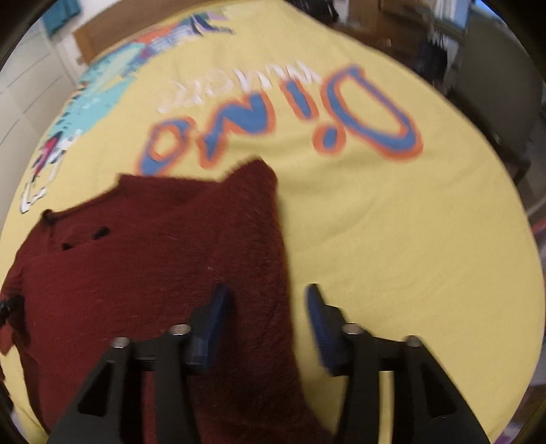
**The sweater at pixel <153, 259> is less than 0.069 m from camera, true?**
No

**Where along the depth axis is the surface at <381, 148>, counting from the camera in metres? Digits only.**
0.187

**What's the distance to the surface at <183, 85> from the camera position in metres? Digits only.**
0.294

